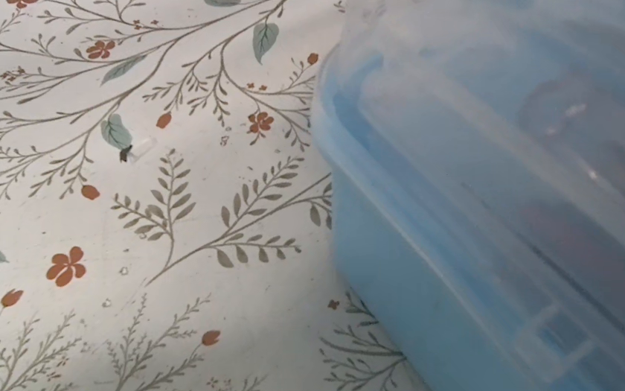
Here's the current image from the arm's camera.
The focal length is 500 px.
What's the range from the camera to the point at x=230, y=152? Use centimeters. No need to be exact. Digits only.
24

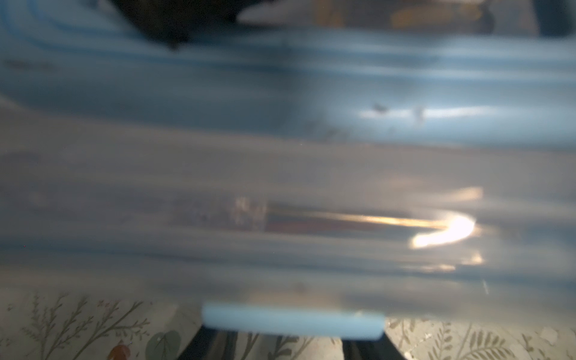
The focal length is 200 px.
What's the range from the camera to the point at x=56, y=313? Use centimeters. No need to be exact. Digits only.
12

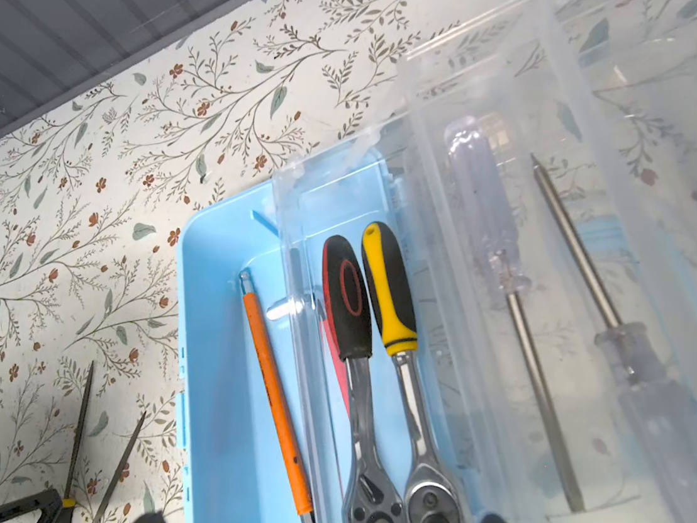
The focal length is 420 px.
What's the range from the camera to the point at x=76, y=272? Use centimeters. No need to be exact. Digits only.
44

